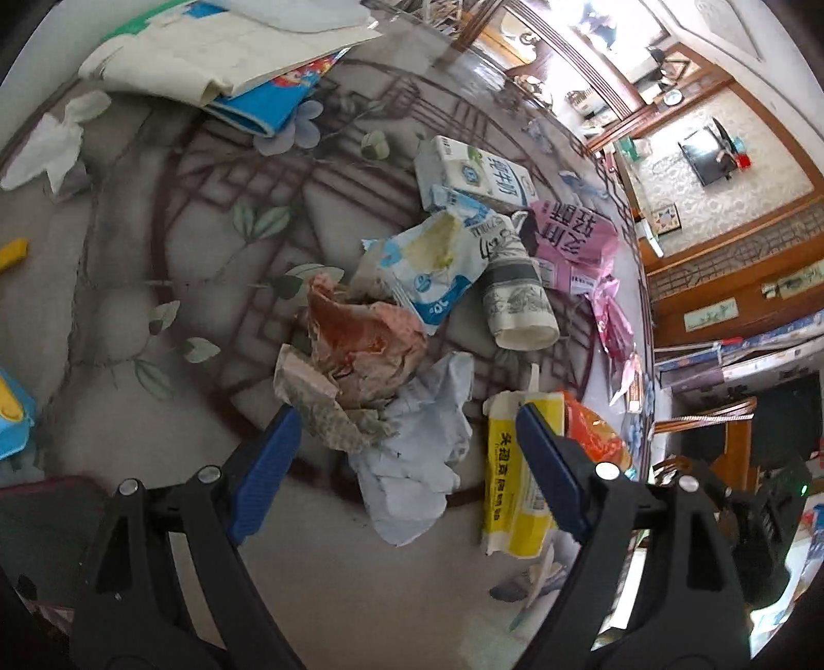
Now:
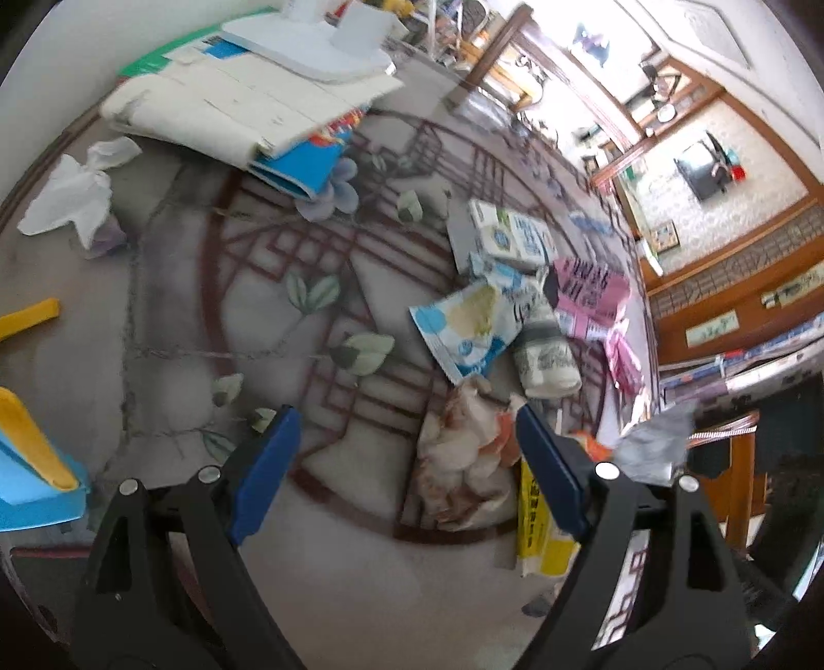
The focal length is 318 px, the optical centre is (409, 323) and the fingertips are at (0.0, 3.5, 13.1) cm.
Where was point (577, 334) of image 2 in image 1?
[559, 286]
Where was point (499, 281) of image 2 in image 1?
[461, 211]
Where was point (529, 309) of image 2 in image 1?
[497, 245]
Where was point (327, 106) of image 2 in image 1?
[296, 52]
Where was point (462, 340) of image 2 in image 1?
[418, 274]
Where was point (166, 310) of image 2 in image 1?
[117, 242]
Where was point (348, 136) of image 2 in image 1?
[315, 80]
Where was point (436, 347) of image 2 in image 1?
[389, 281]
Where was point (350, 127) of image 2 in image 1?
[319, 71]
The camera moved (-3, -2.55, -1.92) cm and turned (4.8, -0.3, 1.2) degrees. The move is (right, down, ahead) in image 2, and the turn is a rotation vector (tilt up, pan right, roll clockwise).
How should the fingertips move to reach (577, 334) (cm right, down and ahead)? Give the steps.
Match in image 1: (559, 286)
Lens distortion: too large to triangulate
Depth: about 29.0 cm
Right of the camera: about 16.9 cm
Down from the camera: about 1.1 cm
Offset = (right, down, depth) - fingertips = (16.9, 1.1, 29.0) - (0.0, 3.5, 13.1) = (16.9, -2.4, 15.9) cm
Would the fingertips close on that exact spot? no
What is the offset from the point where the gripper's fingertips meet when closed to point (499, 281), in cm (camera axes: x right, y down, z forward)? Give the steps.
Match in image 1: (461, 211)
Lens distortion: too large to triangulate
Depth: about 21.3 cm
Right of the camera: about 6.2 cm
Down from the camera: about -2.9 cm
Offset = (right, down, depth) - fingertips = (6.2, -2.9, 21.3) - (0.0, 3.5, 13.1) = (6.2, -6.4, 8.2) cm
Would the fingertips close on that exact spot? no
